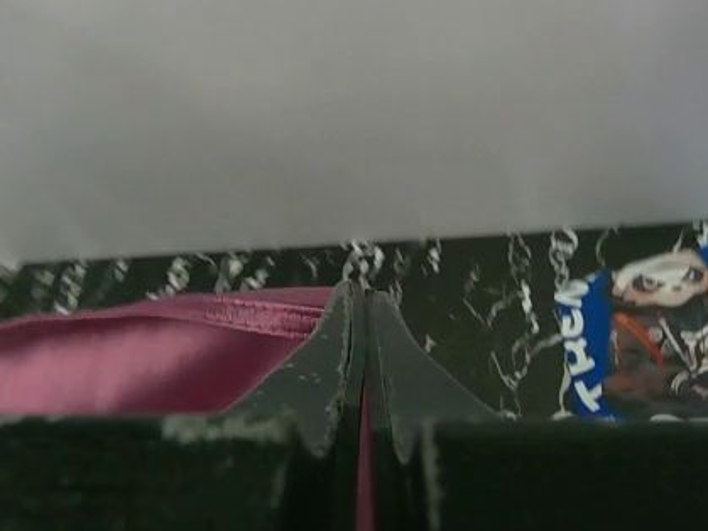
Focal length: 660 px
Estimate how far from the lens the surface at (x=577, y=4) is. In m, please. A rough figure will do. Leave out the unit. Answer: 0.47
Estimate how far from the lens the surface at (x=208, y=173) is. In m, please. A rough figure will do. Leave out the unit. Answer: 0.70
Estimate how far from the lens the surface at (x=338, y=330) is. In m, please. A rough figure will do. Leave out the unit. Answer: 0.12
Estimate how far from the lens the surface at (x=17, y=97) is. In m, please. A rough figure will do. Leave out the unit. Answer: 0.65
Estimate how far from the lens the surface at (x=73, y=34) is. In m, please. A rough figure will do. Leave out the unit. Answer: 0.57
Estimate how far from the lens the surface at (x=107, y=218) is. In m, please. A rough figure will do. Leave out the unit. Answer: 0.80
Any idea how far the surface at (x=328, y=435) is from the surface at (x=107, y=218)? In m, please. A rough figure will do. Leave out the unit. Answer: 0.79
